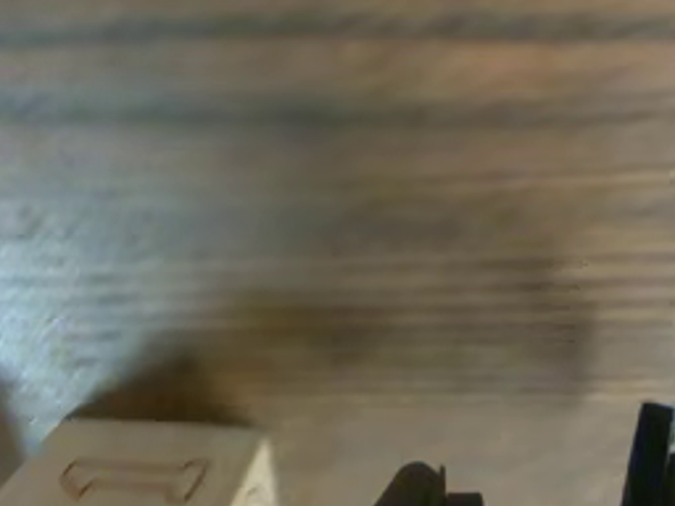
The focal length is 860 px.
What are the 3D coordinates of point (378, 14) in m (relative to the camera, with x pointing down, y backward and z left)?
(-0.026, -0.093, -0.005)

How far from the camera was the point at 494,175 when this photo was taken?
0.10m

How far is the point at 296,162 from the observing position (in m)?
0.10

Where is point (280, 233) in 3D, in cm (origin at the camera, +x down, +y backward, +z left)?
(-0.3, -10.8, 0.6)

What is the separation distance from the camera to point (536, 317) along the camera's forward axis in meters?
0.10

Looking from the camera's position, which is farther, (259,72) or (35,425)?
(35,425)

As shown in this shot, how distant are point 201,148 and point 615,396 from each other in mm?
60

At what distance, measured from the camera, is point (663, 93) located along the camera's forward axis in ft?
0.29

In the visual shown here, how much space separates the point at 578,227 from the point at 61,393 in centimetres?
7.5

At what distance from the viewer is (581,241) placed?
0.10 meters

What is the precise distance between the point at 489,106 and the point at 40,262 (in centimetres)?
6.2

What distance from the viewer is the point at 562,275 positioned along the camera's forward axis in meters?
0.10

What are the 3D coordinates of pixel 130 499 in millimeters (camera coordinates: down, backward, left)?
(30, -113, 24)

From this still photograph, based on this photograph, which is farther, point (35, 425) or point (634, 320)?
point (35, 425)

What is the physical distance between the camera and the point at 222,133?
0.10 meters

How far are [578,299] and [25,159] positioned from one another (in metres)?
0.07

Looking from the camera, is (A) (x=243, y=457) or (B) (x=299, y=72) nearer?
(B) (x=299, y=72)

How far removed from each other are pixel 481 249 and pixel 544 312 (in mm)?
11

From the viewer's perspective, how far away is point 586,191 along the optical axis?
0.10 m

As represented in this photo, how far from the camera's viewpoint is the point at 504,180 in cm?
9.7
